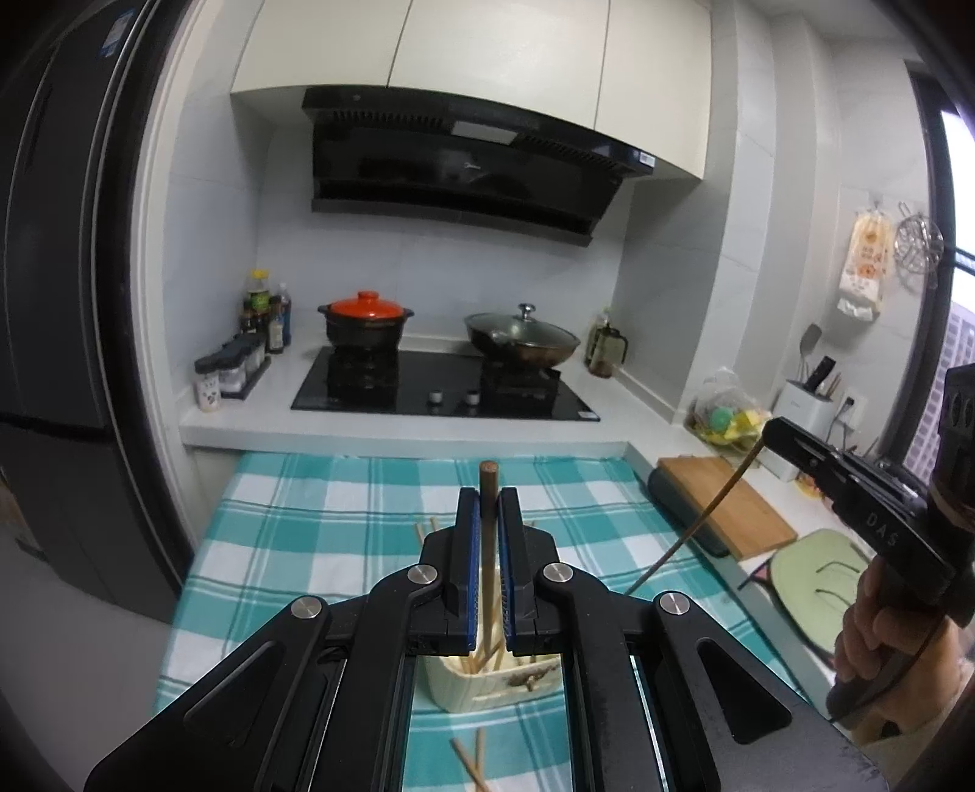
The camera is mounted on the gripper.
Say how far the red-lidded pot located at (365, 320) is from the cream utensil box located at (487, 685). Give it in metres.
Answer: 0.770
between the cream utensil box and the lidded wok which is further from camera
Answer: lidded wok
Say how far the lidded wok located at (521, 340) is from the teal checked cloth located at (304, 537). Give it in metres.
Answer: 0.638
what is distance of the red-lidded pot to the camera
Give it in metres.
Answer: 0.833
distance from camera to the teal checked cloth, in metres?
Answer: 0.511
